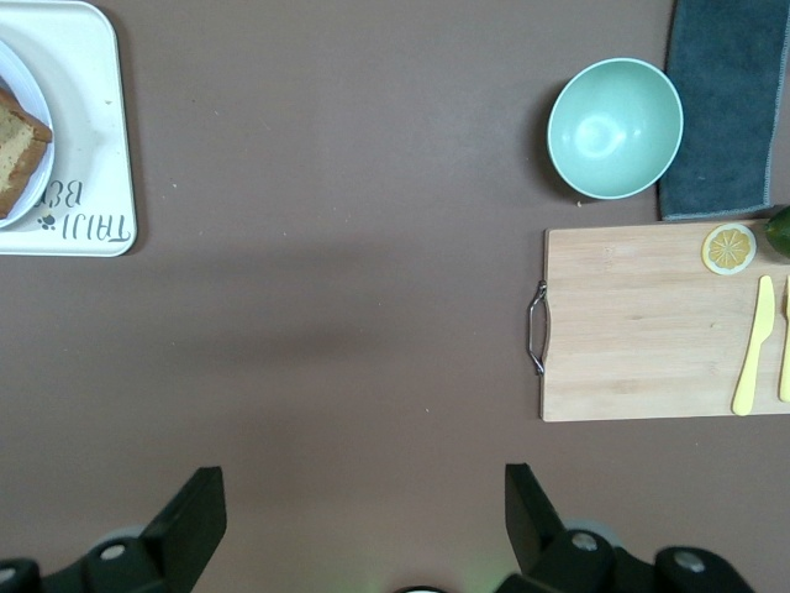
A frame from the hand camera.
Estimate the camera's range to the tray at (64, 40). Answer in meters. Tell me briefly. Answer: The camera sees the tray at (64, 40) at a depth of 0.507 meters.
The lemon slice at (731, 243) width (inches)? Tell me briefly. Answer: The true width of the lemon slice at (731, 243) is 2.3 inches.
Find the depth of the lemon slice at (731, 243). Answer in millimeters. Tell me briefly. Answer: In this image, the depth of the lemon slice at (731, 243) is roughly 530 millimeters.
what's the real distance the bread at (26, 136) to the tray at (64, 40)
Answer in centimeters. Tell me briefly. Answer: The tray at (64, 40) lies at a distance from the bread at (26, 136) of about 11.3 centimeters.
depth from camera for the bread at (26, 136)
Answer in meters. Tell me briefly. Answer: The depth of the bread at (26, 136) is 0.491 meters.
